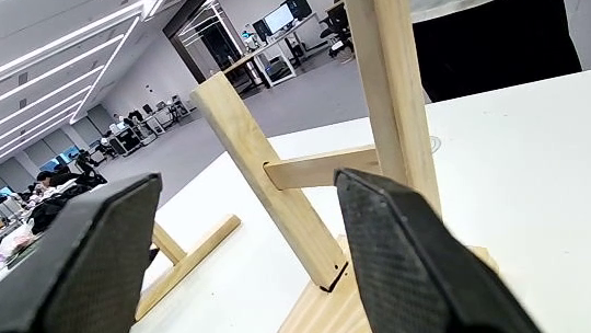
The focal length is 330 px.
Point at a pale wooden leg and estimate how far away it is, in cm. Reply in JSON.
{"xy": [304, 231], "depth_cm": 31.4}
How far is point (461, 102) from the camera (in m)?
0.492
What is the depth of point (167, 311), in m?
0.479
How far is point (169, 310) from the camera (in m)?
0.480
